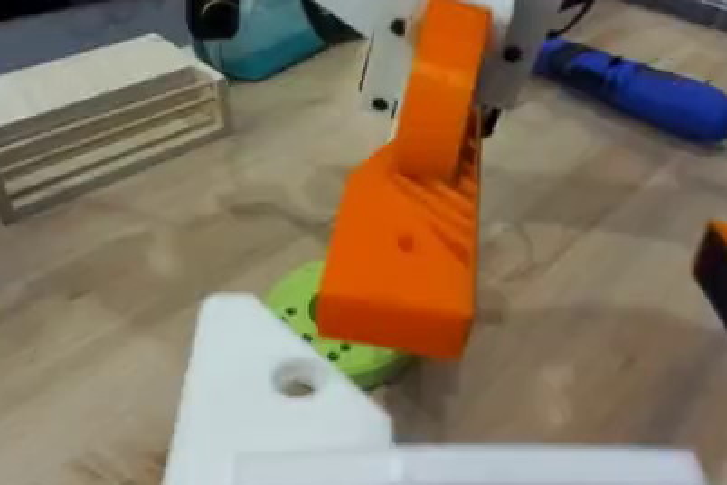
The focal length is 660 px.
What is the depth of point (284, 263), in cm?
42.5
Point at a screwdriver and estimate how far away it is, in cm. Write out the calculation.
Pixel: (680, 104)
Opposite edges: (644, 120), (660, 72)
Apparent size = √((660 − 644)² + (120 − 72)²) = 51 px
Real size ≈ 4.3 cm
Distance = focal length × real size / apparent size = 660 × 4.3 / 51 = 55.6 cm
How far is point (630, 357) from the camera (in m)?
0.375
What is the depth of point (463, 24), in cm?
18.9
